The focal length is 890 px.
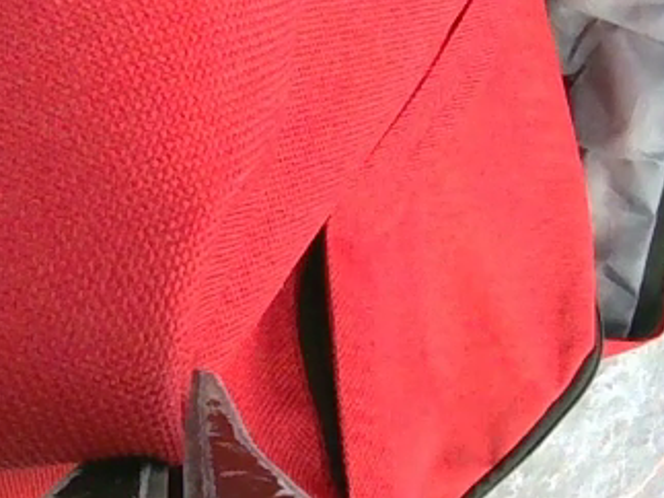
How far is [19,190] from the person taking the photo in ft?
0.350

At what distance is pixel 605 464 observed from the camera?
63.6 cm

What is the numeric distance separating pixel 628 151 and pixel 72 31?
1.009ft

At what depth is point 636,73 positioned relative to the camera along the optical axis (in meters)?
0.368

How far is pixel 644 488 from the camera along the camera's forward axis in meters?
0.697

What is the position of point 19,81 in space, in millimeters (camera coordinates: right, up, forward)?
(-39, 21, 106)

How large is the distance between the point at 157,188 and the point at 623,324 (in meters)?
0.322

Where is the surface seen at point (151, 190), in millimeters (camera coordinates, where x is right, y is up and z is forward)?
(-23, 7, 110)

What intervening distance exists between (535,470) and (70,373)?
0.502 meters

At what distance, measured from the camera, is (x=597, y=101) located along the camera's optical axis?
0.372 meters

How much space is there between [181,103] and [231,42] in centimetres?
1.2

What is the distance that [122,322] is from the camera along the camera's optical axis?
4.25 inches

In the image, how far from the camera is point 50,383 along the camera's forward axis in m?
0.106

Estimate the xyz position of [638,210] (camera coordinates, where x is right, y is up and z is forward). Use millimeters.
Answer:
(121, 15, 383)

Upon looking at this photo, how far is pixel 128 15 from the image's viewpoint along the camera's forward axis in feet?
0.360

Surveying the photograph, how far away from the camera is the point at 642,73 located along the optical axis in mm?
367
